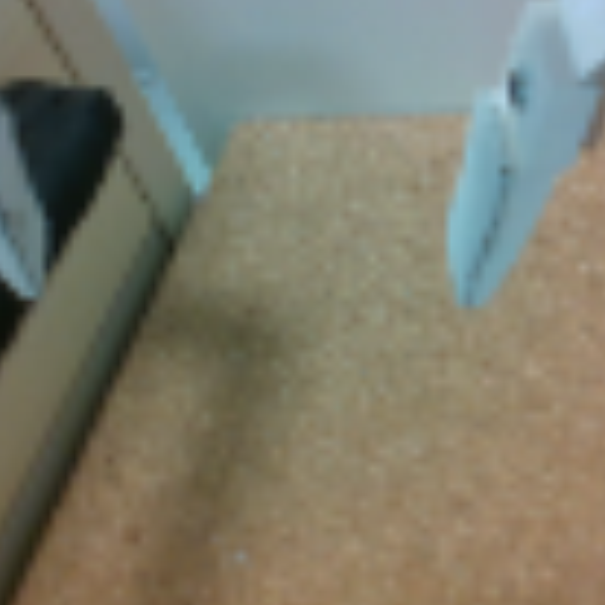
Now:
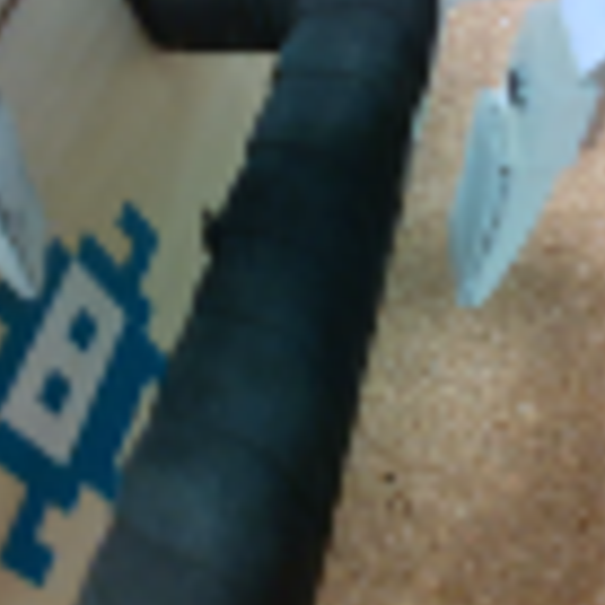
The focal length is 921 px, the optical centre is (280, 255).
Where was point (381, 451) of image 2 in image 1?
[109, 437]
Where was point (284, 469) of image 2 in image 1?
out of view
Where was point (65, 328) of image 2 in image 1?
out of view
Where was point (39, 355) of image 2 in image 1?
out of view
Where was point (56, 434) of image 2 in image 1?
out of view
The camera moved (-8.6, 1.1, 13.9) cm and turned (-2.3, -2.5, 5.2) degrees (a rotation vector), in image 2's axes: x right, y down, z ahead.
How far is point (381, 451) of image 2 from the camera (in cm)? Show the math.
Same point in image 1: (109, 437)
Lens distortion: small
Corrected for the turn = (109, 437) rotated by (2.3, 2.5, -5.2) degrees = (167, 411)
Disparity in x = 167 - 381 = -214 px
Pixels from centre = 167 - 280 = -113 px
Depth = (focal length * move right - pixels from centre * move ahead) / disparity = (921 * (-8.6) - (-113) * 13.9) / (-214) = (-7920.6 - (-1570.7)) / (-214) = -6349.9 / (-214) = 29.7 cm
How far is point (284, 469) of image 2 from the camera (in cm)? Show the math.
Same point in image 1: out of view, so can't triangulate
Estimated depth ~ 13.0 cm
